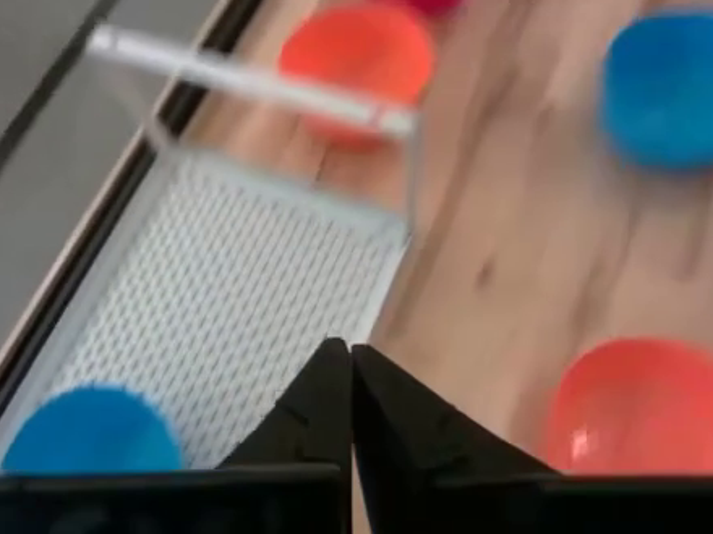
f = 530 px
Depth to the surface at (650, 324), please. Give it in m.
0.363 m
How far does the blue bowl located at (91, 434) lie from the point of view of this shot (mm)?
346 mm
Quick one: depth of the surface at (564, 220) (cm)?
39.3 cm
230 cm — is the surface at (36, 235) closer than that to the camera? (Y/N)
Y
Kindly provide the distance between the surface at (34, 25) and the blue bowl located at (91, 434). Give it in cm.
197.2 cm
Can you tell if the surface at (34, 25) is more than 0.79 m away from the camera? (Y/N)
Y
